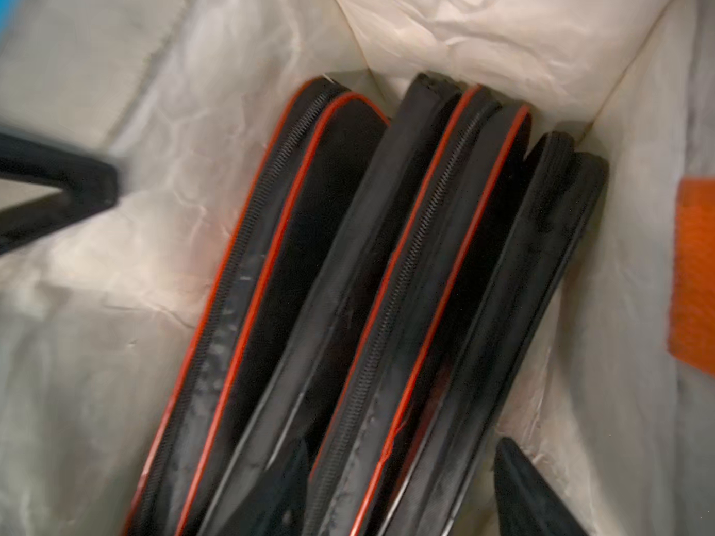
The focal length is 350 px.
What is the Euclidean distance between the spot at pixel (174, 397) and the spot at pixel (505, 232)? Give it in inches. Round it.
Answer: Around 7 in.
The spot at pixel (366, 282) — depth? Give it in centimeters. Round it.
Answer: It's roughly 16 cm from the lens.
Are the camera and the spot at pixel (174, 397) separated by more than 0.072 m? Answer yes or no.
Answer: Yes.
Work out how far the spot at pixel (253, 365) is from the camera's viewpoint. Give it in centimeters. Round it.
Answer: Maybe 17 cm.
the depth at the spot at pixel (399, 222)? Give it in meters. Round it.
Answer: 0.16 m.
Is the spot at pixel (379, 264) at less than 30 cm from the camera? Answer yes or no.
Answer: Yes.
